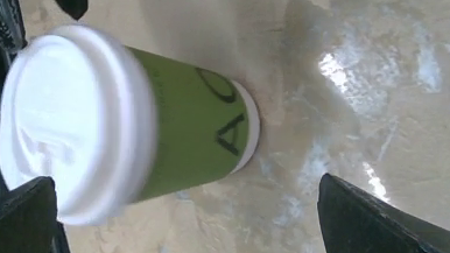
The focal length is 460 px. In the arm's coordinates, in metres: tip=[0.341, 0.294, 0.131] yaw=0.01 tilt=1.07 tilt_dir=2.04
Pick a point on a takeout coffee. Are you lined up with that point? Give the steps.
Takeout coffee: pixel (192, 136)
Where the gripper would land, going straight down: (331, 169)
Offset right in the picture ~ -0.037 m
Offset up in the picture ~ 0.016 m
Picture right, in the arm's axes = (cos(yaw), sin(yaw)) = (cos(0.01), sin(0.01)) = (1.000, 0.010)
Picture up, in the arm's axes = (-sin(yaw), cos(yaw)) = (-0.010, 1.000)
Move = offset right * picture right + offset up * picture up = -0.037 * (1.000, 0.010) + 0.016 * (-0.010, 1.000) = (-0.037, 0.016) m
Goal = tip + move = (0.341, 0.294) + (-0.037, 0.016) = (0.304, 0.310) m
Length of the move = sqrt((-0.037)**2 + 0.016**2) = 0.040 m
Lined up (within 0.02 m)? 0.040 >= 0.02, so no
